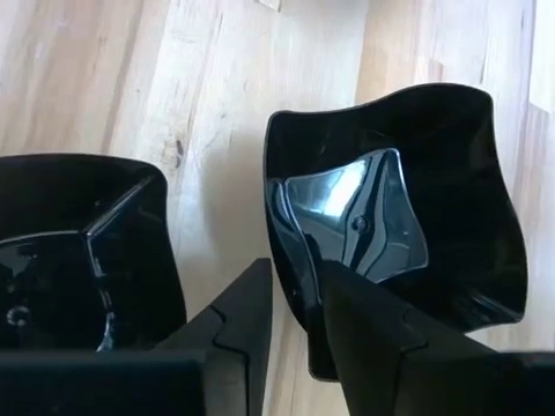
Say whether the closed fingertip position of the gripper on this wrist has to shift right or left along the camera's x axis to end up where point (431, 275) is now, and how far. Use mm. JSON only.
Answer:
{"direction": "right", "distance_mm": 48}

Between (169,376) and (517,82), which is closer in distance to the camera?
(169,376)

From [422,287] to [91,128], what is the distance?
0.410ft

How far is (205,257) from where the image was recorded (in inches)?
5.53

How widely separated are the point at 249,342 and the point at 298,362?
106mm

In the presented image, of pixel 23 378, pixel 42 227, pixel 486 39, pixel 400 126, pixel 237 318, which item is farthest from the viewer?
pixel 486 39

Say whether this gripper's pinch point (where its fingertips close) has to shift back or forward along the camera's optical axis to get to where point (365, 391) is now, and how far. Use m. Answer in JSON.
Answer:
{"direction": "back", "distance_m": 0.035}

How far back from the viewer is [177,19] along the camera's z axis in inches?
5.48

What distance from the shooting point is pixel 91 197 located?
0.346 feet

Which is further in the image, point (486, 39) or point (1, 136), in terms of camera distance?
point (486, 39)

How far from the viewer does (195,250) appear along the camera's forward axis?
139 mm

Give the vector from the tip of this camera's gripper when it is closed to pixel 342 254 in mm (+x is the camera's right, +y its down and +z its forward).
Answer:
(16, -3, 18)

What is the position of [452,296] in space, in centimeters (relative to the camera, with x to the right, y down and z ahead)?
(6.0, 3.0, 13.0)

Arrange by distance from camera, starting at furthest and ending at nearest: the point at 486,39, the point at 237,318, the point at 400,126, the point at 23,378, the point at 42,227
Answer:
the point at 486,39, the point at 400,126, the point at 42,227, the point at 237,318, the point at 23,378

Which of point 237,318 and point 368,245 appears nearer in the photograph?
point 237,318

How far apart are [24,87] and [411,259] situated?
0.456ft

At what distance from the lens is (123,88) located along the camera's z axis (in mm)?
129

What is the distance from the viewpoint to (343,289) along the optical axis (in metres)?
0.09

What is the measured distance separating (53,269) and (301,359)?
102mm

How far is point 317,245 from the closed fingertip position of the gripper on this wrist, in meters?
0.02

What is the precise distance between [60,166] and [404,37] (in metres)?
0.17

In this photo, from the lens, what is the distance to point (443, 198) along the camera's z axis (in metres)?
0.13

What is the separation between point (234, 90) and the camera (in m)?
0.15

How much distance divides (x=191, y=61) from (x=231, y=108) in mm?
23

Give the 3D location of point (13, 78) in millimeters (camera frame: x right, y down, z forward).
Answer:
(-83, -41, 113)

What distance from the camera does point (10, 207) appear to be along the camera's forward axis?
0.10 meters

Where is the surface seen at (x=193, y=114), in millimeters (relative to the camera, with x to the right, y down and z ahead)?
(-32, -35, 141)
